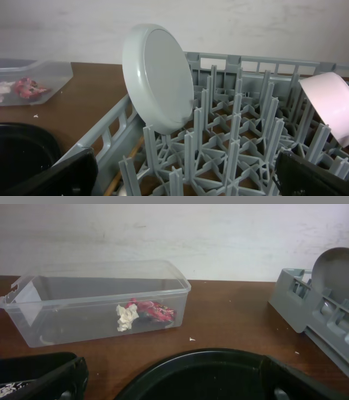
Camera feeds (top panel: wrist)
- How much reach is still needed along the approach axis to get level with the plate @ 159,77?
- around 18 cm
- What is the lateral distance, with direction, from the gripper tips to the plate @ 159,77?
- left by 4 cm
